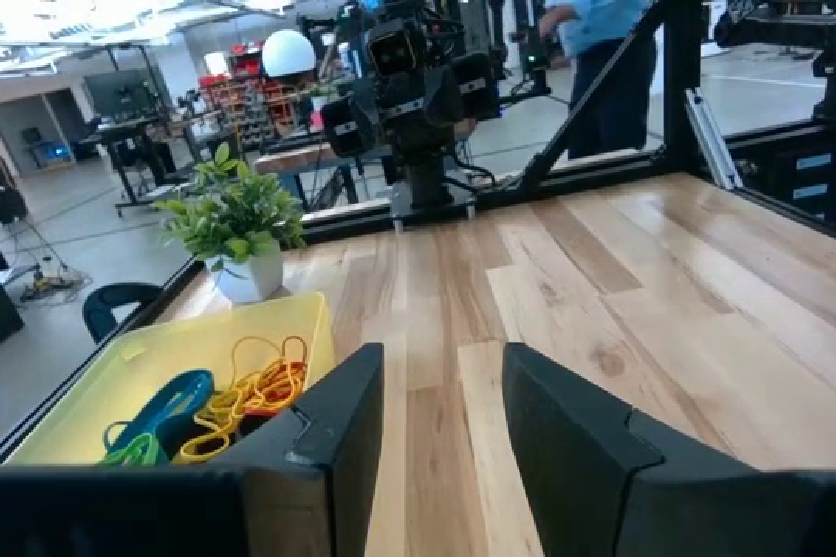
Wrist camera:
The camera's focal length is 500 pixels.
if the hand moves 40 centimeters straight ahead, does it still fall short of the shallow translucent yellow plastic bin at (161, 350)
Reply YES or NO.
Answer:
NO
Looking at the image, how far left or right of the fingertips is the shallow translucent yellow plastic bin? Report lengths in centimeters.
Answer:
left: 23
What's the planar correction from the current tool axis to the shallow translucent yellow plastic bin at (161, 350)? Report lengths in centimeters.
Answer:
left: 23, down: 15
